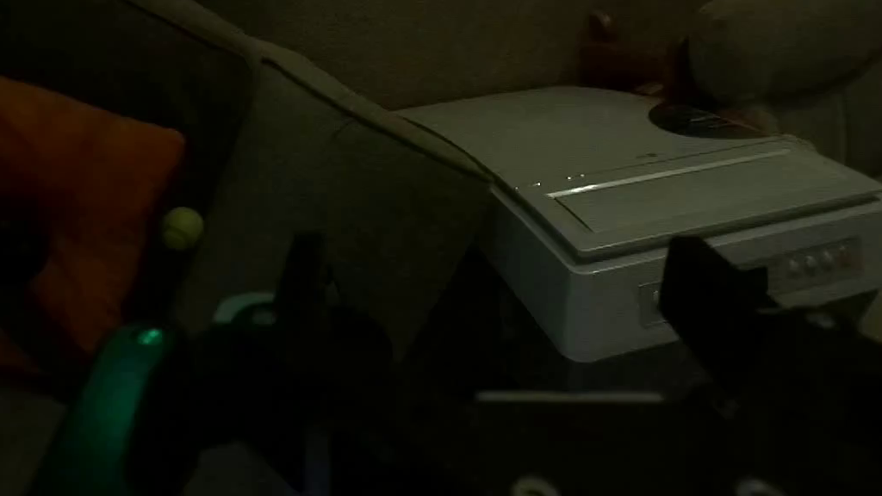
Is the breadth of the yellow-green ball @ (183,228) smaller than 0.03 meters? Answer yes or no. no
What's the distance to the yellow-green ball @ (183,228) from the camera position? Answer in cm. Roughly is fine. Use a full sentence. The depth of the yellow-green ball @ (183,228) is 85 centimeters.
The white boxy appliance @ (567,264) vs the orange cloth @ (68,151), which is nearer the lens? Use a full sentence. Between the white boxy appliance @ (567,264) and the orange cloth @ (68,151), the one closer to the camera is the white boxy appliance.
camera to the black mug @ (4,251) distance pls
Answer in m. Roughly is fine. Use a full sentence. In camera coordinates, the black mug @ (4,251) has a depth of 0.74 meters.
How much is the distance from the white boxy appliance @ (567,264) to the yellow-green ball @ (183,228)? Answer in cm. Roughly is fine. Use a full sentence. The distance separating the white boxy appliance @ (567,264) and the yellow-green ball @ (183,228) is roughly 50 centimeters.
